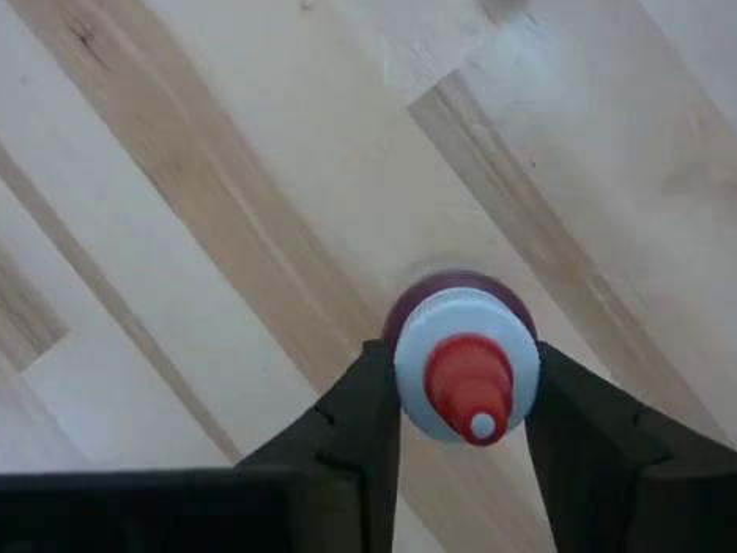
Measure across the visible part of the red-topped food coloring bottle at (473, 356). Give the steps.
Physical size: about 2.6 cm
Edges: (396, 377), (534, 340)
Apparent size = sqrt((534 - 396)^2 + (377 - 340)^2) = 143 px
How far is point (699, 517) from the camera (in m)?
0.05
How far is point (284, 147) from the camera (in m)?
0.19
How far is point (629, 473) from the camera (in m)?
0.06
